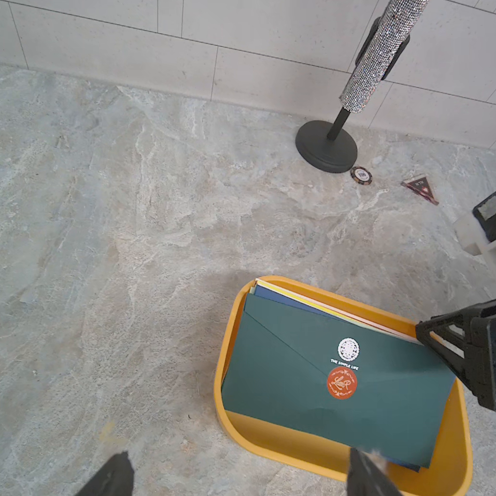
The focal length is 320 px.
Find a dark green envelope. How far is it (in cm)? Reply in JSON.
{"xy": [287, 341], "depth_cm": 30.2}
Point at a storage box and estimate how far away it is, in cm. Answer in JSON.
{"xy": [434, 487], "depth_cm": 29.2}
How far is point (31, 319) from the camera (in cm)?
32.3
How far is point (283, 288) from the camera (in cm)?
33.2
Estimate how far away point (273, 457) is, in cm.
27.5
